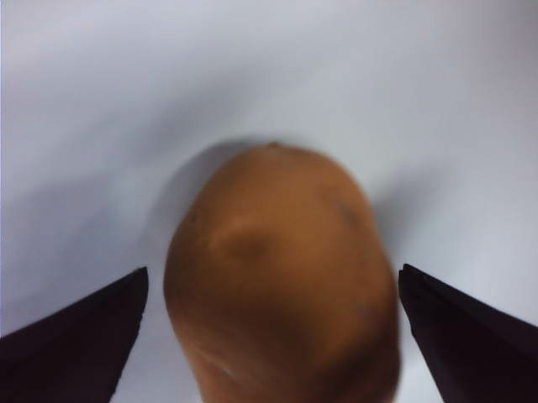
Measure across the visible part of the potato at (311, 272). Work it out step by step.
Physical span ≈ 7.5 cm
Edge pixels: (165, 272), (392, 272)
Apparent span = 392 − 165 = 227 px
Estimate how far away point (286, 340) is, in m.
0.107
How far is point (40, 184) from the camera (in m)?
0.160
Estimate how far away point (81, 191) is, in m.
0.161
